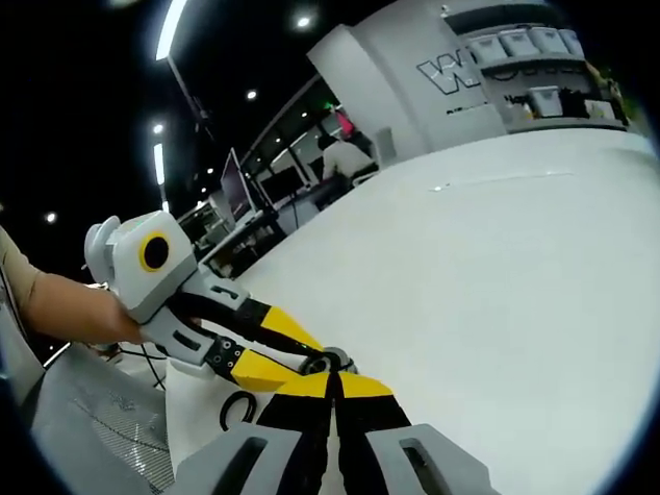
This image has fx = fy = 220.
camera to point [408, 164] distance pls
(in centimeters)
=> Roughly 86.3 cm.
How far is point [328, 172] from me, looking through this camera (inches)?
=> Roughly 81.5 in.
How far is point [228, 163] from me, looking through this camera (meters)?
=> Roughly 0.694 m.
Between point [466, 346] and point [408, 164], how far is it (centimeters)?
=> Roughly 90.4 cm.
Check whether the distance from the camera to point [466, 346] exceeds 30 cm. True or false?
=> False.
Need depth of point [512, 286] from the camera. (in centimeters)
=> Roughly 12.0 cm.
